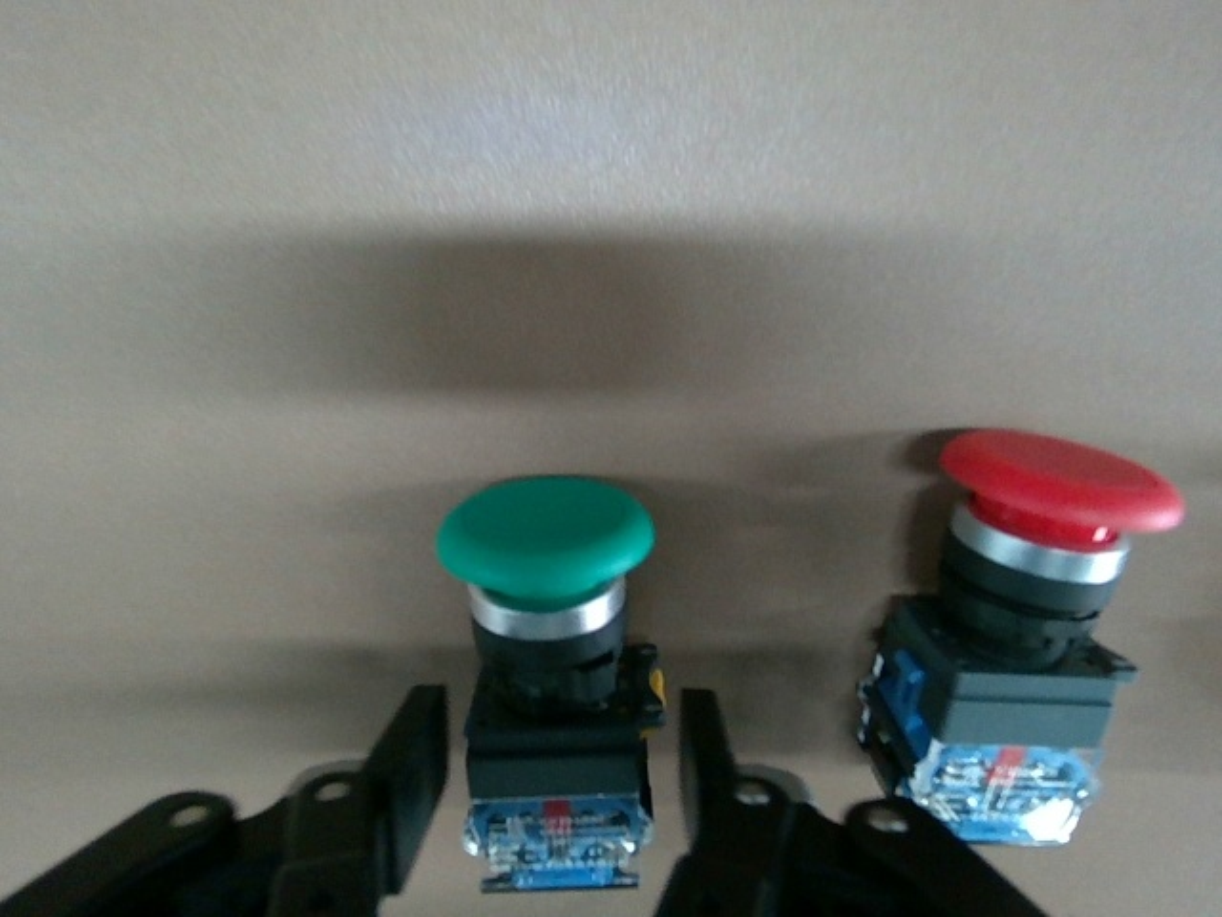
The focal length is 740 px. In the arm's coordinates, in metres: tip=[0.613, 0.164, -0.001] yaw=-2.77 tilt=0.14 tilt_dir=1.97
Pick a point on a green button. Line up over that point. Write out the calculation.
Green button: at (541, 543)
Going straight down, the gripper lands at: (567, 730)
Offset right in the image ≈ -0.002 m
Offset up in the image ≈ 0.053 m
Image right, in the arm's axes = (cos(yaw), sin(yaw)) = (cos(-2.77), sin(-2.77)) = (-0.932, -0.363)
Image up, in the arm's axes = (-sin(yaw), cos(yaw)) = (0.363, -0.932)
Move = offset right * image right + offset up * image up = -0.002 * (-0.932, -0.363) + 0.053 * (0.363, -0.932) = (0.021, -0.049) m
New position = tip + move = (0.613, 0.164) + (0.021, -0.049) = (0.634, 0.115) m
Distance to move = sqrt(0.021^2 + (-0.049)^2) = 0.053 m
Lined up before the move (within 0.02 m)? 0.053 >= 0.02, so no
